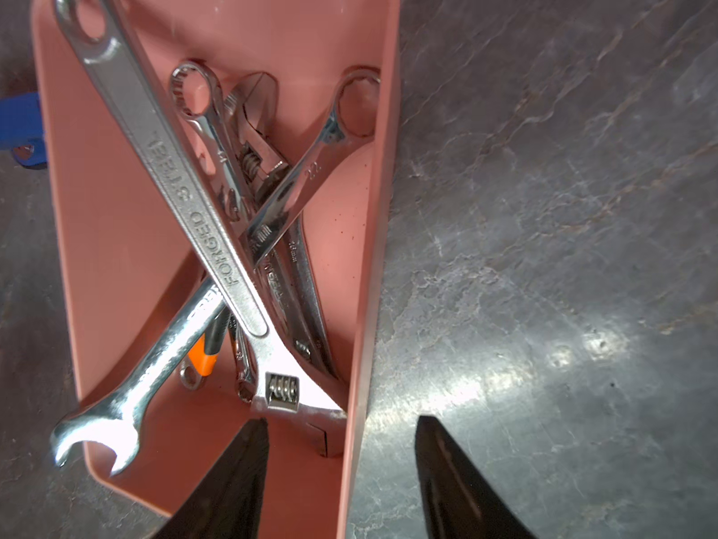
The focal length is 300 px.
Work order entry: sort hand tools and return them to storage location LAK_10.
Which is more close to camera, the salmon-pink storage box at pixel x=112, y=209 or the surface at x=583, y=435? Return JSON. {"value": "salmon-pink storage box at pixel x=112, y=209"}
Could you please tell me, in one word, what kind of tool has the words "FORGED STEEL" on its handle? Wrench
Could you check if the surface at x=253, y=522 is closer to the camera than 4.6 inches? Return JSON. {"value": true}
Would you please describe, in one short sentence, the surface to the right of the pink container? It is a shiny dark grey surface with pale, marble-like veins.
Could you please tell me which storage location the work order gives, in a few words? Storage location LAK_10
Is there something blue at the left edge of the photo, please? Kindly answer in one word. Yes
